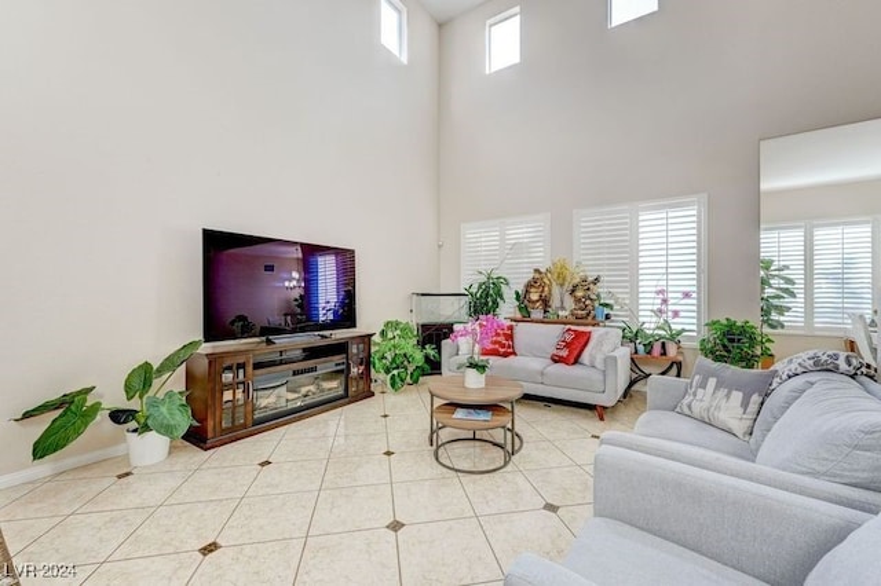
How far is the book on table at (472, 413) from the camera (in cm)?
262.7
